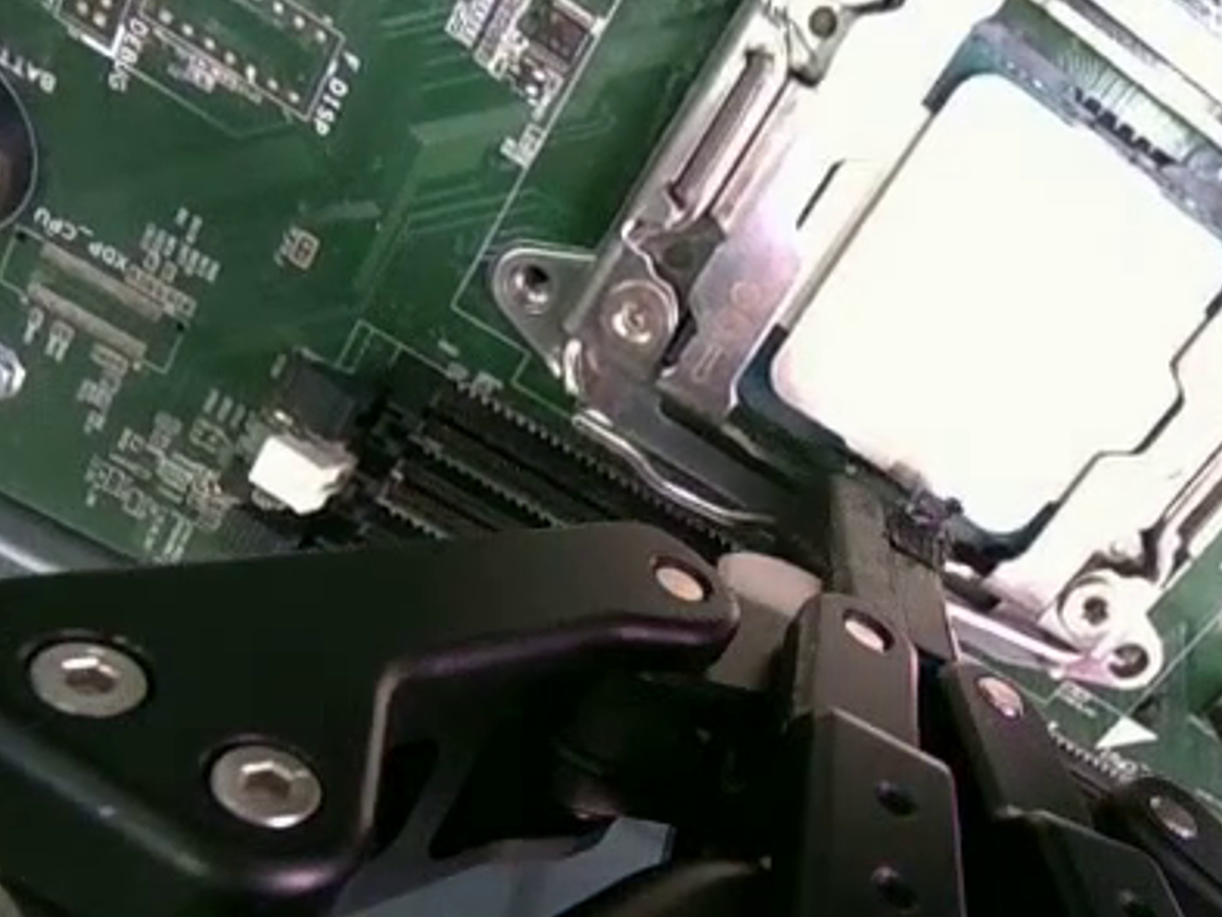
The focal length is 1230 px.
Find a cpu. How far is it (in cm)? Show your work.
Pixel: (1005, 303)
Endpoints: (909, 475), (1119, 159)
Span in pixels = √((1119 − 909)² + (475 − 159)²) = 379 px
Actual span ≈ 4.2 cm
Distance from the camera = focal length × actual span ÷ span in pixels = 1230 × 4.2 ÷ 379 = 13.6 cm
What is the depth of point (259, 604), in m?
0.08
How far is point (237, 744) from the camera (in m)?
0.07
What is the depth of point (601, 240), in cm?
14.6
